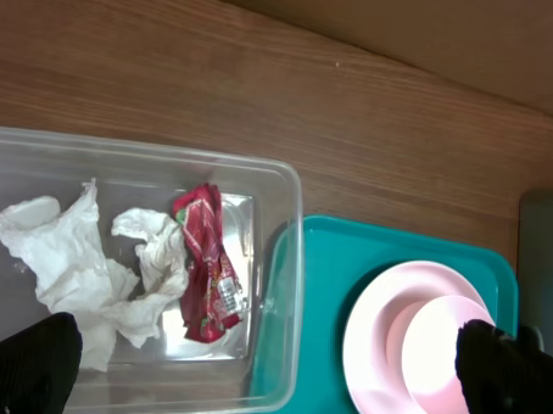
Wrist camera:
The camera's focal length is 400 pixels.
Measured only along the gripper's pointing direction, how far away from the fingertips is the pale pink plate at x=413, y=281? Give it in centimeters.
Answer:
27.2 cm
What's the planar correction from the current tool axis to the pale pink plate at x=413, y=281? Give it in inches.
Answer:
right: 6.1 in, down: 7.9 in
